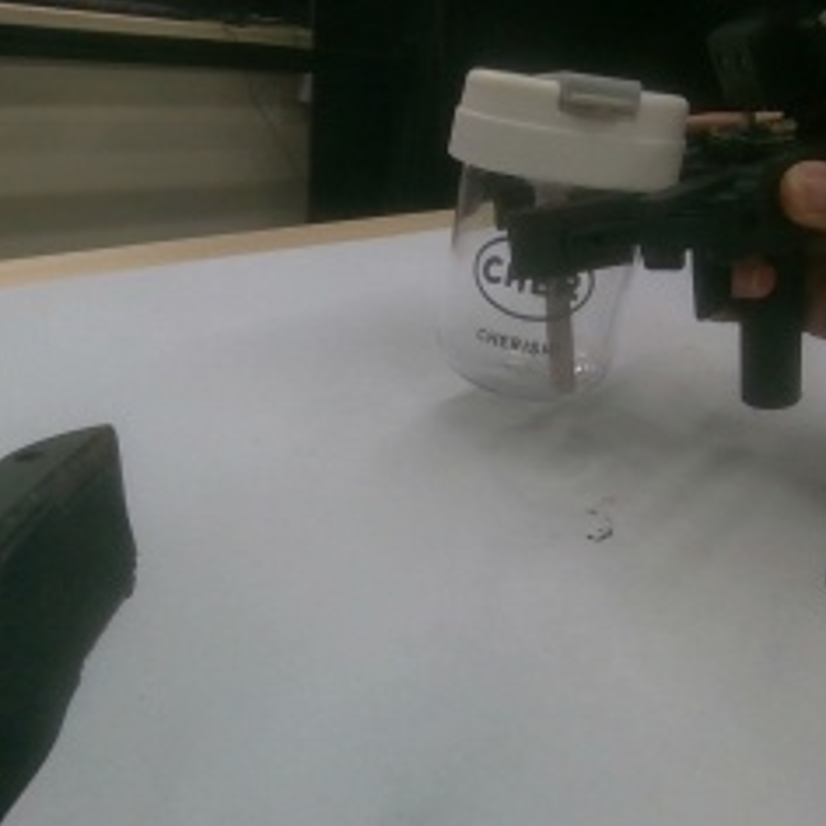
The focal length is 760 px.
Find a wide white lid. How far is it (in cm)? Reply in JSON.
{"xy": [575, 131], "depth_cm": 24.2}
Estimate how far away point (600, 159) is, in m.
0.243
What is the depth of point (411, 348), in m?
0.385
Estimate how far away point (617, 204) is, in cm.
24.3
